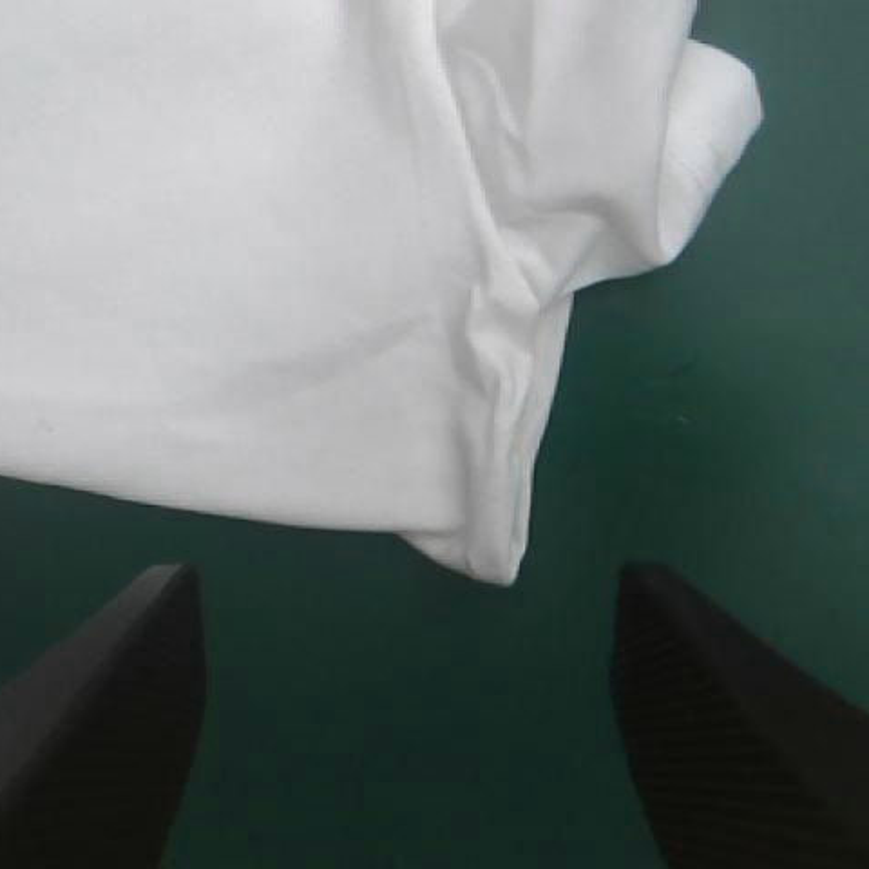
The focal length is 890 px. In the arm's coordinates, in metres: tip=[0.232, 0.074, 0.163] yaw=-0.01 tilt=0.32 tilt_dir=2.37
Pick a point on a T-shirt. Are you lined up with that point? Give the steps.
T-shirt: at (238, 257)
Where the gripper would land: (472, 501)
Offset right in the image ≈ -0.058 m
Offset up in the image ≈ 0.050 m
Image right, in the arm's axes = (cos(yaw), sin(yaw)) = (cos(-0.01), sin(-0.01)) = (1.000, -0.010)
Image up, in the arm's axes = (-sin(yaw), cos(yaw)) = (0.010, 1.000)
Move = offset right × image right + offset up × image up = -0.058 × (1.000, -0.010) + 0.050 × (0.010, 1.000) = (-0.058, 0.051) m
New position = tip + move = (0.232, 0.074) + (-0.058, 0.051) = (0.174, 0.125) m
Distance to move = √((-0.058)² + 0.051²) = 0.077 m
Lined up (within 0.02 m)? 0.077 ≥ 0.02, so no
